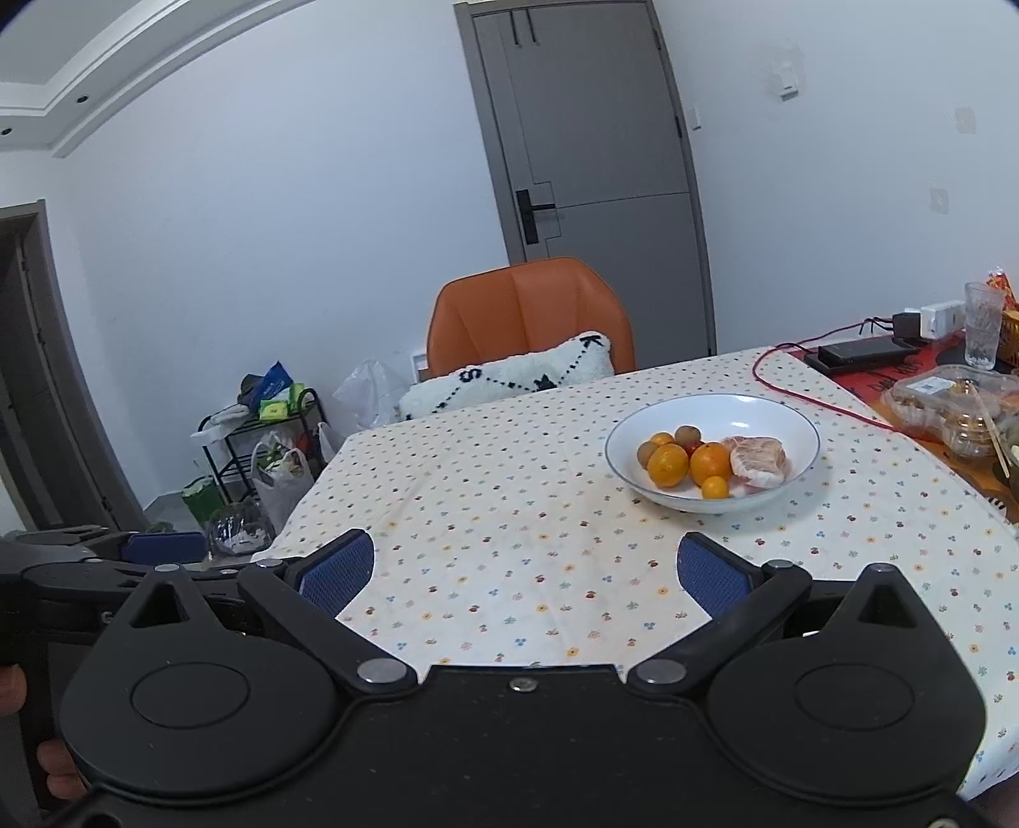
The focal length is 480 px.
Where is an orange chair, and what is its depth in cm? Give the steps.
Pixel: (529, 313)
Endpoints: (430, 318), (626, 314)
Size in the image = √((626 - 430)² + (318 - 314)²) = 196 px
Real size ≈ 45.6 cm
Depth = focal length × real size / size in the image = 480 × 45.6 / 196 = 111.7 cm
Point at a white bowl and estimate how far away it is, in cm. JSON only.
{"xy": [790, 418], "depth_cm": 43.3}
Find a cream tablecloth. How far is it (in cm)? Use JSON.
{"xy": [497, 510], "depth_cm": 46.4}
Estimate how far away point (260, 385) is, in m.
1.95
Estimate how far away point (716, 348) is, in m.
2.16
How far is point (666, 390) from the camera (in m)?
0.65
